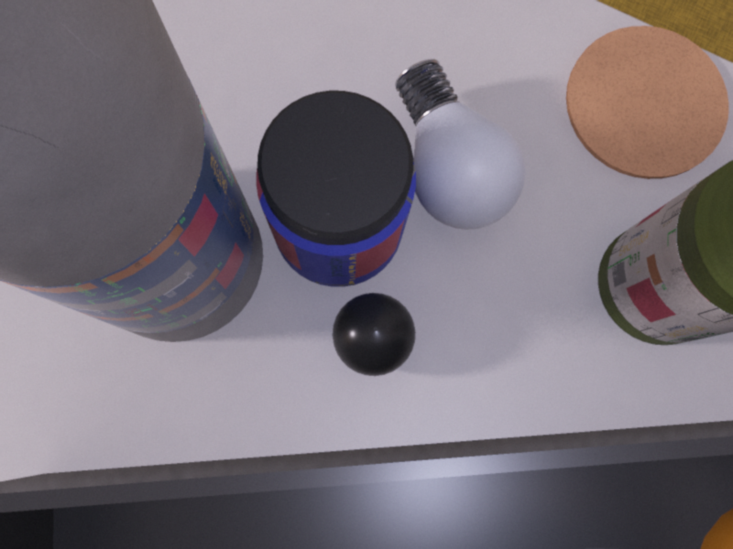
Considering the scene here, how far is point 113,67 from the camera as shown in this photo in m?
0.140

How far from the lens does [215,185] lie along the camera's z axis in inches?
9.37

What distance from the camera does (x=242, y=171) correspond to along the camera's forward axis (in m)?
0.378

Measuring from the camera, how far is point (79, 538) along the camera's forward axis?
1.108 feet

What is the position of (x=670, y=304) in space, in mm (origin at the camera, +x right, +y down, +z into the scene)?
(129, 13, 305)

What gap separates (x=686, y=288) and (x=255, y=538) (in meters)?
0.223

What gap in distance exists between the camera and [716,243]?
0.856 ft

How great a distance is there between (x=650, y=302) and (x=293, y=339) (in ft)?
0.556

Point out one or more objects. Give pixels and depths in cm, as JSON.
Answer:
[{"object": "bulb", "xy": [458, 153], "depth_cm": 32.7}, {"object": "coaster", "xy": [647, 102], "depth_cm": 38.8}]

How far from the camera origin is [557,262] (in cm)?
37.3

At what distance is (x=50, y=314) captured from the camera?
361mm

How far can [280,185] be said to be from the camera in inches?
10.87

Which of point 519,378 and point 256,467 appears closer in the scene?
point 256,467

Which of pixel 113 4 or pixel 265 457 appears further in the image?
pixel 265 457

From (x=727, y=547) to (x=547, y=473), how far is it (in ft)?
0.372

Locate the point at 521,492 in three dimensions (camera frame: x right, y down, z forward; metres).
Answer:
(0.075, 0.106, 0.347)

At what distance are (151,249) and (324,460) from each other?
0.112m

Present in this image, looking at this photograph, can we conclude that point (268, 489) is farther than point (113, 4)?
Yes
